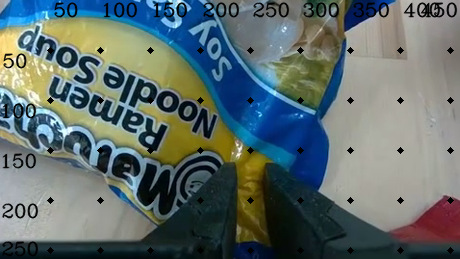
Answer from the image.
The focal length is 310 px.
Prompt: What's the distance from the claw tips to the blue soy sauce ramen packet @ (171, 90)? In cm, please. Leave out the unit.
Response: 4.3

